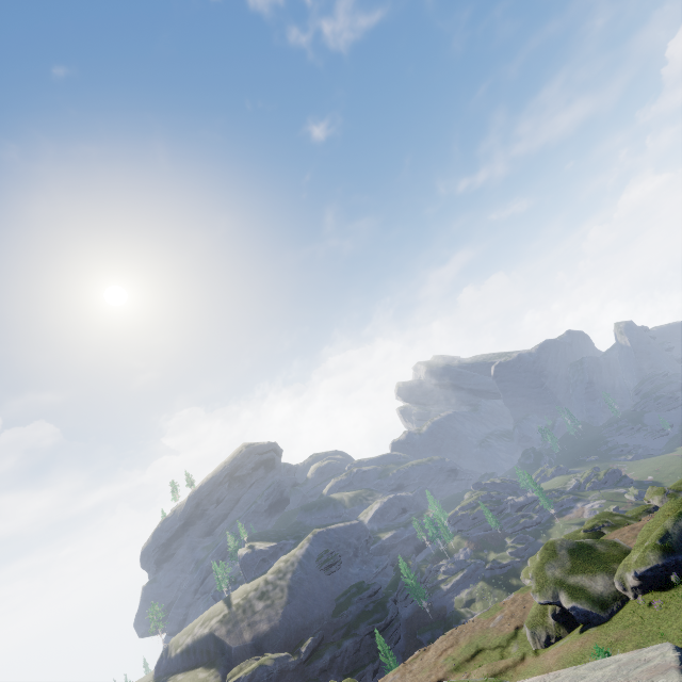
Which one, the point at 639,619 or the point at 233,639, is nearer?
the point at 639,619

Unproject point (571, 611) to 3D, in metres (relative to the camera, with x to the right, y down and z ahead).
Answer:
(19.08, 22.34, 28.20)

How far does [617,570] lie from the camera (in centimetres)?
2805

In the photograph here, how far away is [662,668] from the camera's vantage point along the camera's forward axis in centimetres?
148

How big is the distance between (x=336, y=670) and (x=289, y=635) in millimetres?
12800

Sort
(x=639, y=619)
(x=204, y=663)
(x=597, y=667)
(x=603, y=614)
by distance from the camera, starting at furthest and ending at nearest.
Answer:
(x=204, y=663), (x=603, y=614), (x=639, y=619), (x=597, y=667)

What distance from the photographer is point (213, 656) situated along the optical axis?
79.5 m

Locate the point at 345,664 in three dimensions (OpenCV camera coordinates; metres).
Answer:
(1.05, 70.66, 74.50)

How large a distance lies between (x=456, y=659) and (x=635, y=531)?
91.8ft

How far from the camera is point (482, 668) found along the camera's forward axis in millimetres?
31484

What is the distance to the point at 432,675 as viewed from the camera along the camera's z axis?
3834 centimetres

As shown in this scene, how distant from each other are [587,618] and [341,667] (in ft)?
230

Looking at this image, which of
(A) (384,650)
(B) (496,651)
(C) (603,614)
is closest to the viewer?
(C) (603,614)

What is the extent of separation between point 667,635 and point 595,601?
248 inches

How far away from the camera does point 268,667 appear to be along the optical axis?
68.2 metres

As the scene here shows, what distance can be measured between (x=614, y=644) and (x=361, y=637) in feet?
243

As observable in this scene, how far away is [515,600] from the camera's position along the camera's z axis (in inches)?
1716

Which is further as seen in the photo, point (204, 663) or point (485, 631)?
point (204, 663)

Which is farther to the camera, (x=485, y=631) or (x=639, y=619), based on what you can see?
(x=485, y=631)

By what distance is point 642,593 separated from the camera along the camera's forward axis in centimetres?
2614

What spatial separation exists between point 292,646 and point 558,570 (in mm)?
74482

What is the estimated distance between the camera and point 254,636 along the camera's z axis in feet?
260

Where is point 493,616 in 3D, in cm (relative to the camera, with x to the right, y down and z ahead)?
(1918, 3456, 4278)
